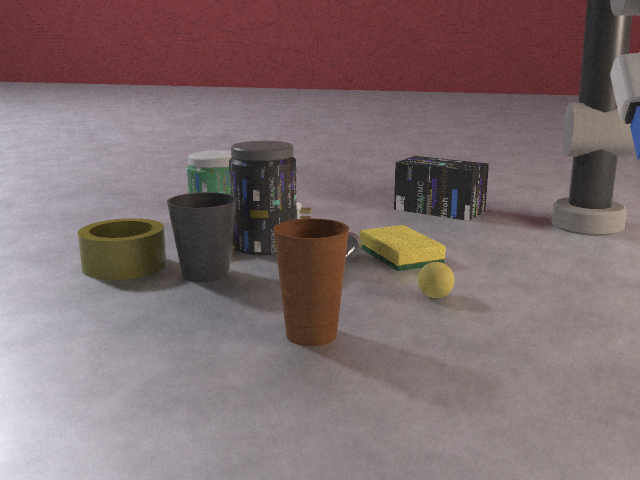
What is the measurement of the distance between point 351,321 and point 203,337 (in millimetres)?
148

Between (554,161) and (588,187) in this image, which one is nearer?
(588,187)

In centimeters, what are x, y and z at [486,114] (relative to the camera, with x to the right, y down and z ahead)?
(60.1, -45.3, 244.7)

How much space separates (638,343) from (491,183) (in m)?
0.71

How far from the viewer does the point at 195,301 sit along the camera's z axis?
29.00 inches

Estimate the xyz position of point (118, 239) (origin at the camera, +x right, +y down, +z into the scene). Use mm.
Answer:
(-236, -1, 794)

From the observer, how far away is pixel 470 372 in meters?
0.58

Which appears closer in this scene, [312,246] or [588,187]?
[312,246]

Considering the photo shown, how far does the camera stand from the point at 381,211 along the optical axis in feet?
3.64

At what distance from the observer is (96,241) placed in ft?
2.59

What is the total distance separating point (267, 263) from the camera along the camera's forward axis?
0.86 meters

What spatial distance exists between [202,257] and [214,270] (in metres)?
0.02

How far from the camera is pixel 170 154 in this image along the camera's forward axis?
1.64 metres

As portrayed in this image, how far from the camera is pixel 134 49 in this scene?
384.5 cm

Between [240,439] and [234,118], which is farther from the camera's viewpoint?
[234,118]

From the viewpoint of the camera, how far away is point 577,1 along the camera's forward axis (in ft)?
10.14

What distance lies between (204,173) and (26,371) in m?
0.51

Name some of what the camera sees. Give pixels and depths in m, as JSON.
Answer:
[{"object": "ball", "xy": [436, 280], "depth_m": 0.723}]
